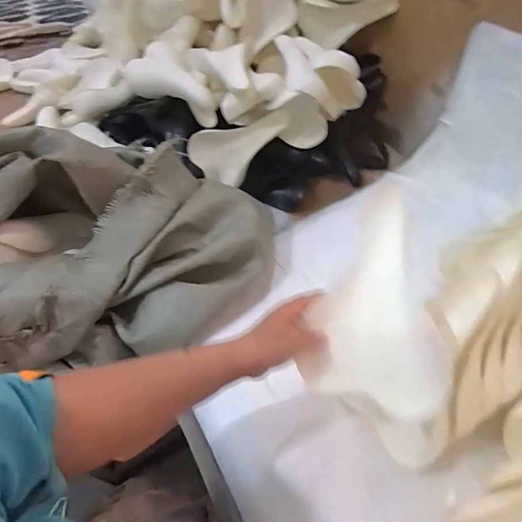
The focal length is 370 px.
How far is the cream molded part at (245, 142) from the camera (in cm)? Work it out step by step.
Edge pixels: (200, 168), (319, 109)
Real size ≈ 32.6 cm
Size in the image = √((319 - 200)² + (168 - 109)²) = 133 px
Distance = focal length × real size / size in the image = 370 × 32.6 / 133 = 90.7 cm
